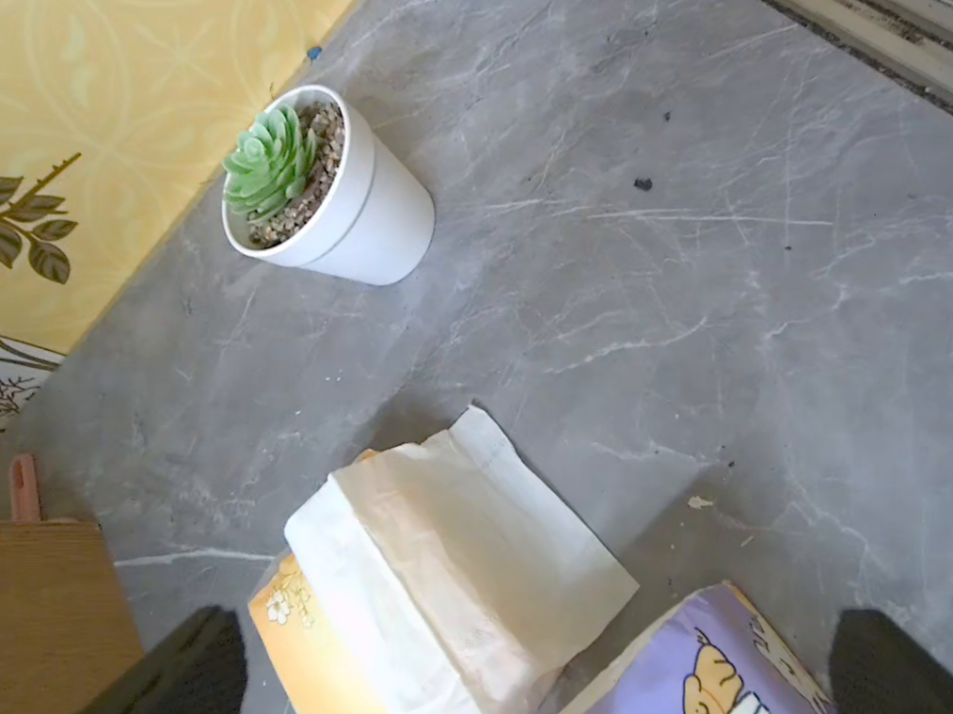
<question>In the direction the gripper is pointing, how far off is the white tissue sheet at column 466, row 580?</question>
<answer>12.3 centimetres</answer>
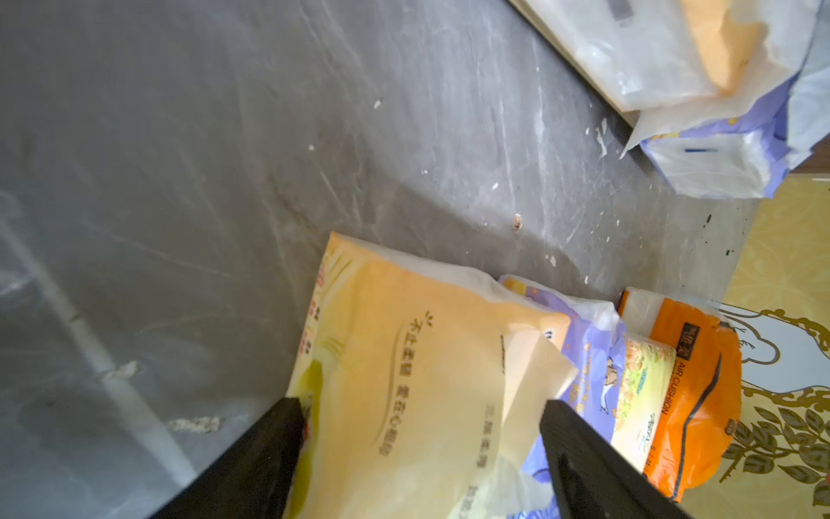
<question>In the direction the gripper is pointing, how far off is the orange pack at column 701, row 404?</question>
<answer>8.9 centimetres</answer>
